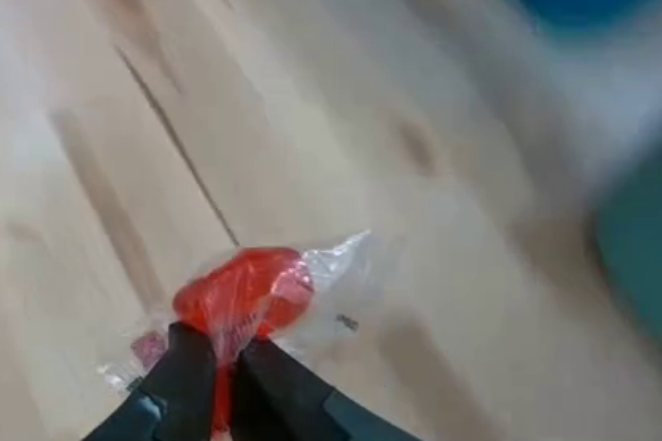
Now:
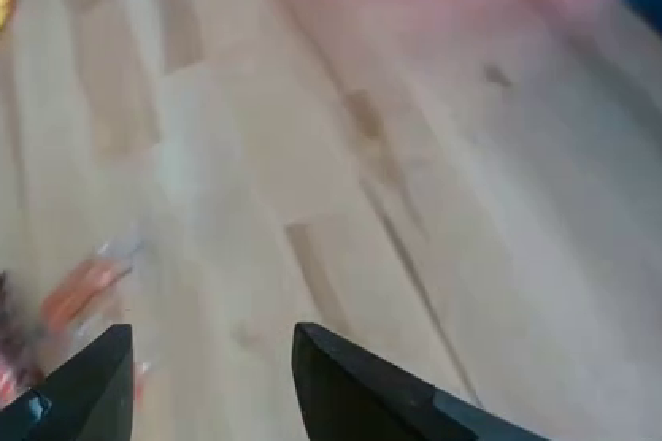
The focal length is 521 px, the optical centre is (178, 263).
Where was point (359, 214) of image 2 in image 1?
[121, 87]
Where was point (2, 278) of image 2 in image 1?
out of view
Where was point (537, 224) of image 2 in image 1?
[285, 70]
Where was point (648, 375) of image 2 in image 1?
[382, 191]
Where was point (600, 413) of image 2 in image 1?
[346, 233]
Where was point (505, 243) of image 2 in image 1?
[258, 92]
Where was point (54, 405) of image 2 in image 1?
on the gripper
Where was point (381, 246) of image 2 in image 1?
[145, 115]
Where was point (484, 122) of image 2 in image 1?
out of view
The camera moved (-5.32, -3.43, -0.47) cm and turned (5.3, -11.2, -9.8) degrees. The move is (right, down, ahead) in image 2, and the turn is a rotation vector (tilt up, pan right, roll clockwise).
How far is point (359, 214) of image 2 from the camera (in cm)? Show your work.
Same point in image 1: (121, 87)
Lens distortion: small
With the camera's turn undone = (121, 87) rotated by (-5.3, 11.2, 9.8) degrees = (249, 140)
Parallax in x = 249 − 359 = -110 px
Pixels from centre = 249 − 178 = 71 px
Depth = (focal length × move right − pixels from centre × move ahead) ÷ parallax = (521 × (-5.32) − 71 × (-0.47)) ÷ (-110) = (-2771.72 − (-33.37)) ÷ (-110) = -2738.35 ÷ (-110) = 24.9 cm
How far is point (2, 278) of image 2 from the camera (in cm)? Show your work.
Same point in image 1: out of view, so can't triangulate
Estimated depth ≈ 26.9 cm
